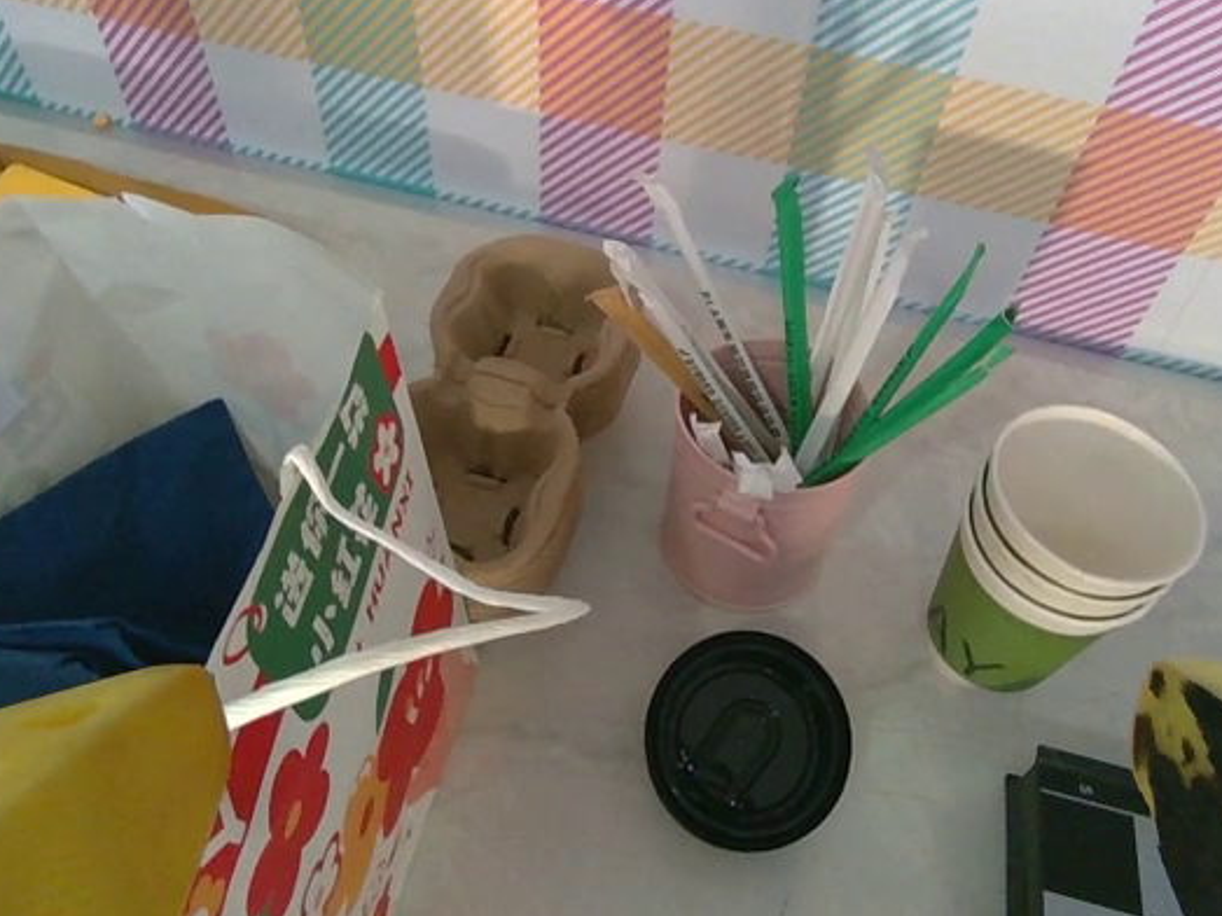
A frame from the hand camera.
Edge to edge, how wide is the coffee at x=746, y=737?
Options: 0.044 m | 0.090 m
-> 0.090 m
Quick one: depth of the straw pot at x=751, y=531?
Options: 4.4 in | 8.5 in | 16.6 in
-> 16.6 in
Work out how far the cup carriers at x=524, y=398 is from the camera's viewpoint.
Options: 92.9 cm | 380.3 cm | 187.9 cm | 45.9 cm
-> 45.9 cm
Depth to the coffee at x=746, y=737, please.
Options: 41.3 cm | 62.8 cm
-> 41.3 cm
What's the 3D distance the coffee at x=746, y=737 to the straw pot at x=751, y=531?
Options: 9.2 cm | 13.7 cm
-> 9.2 cm
